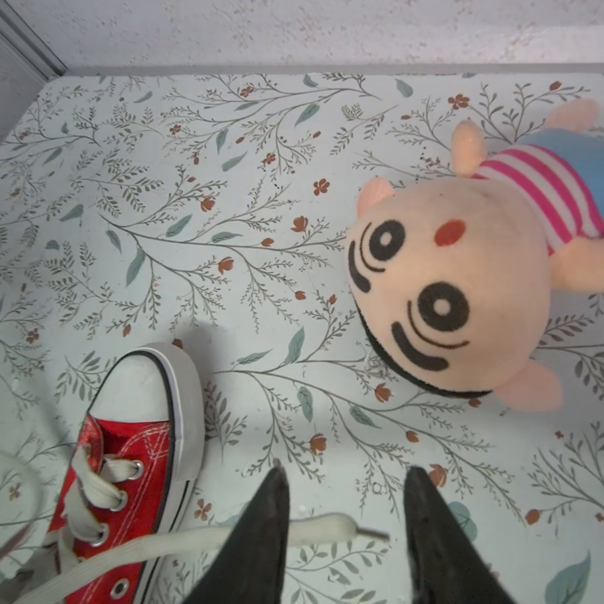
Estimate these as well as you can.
(1) Looking at the image, does the shoe at (135, 466) sit to the right of the end effector? (yes/no)
Solution: No.
(2) How far must I push the gripper forward so the fingertips line up with the shoe at (135, 466)?
Solution: 7.7 centimeters.
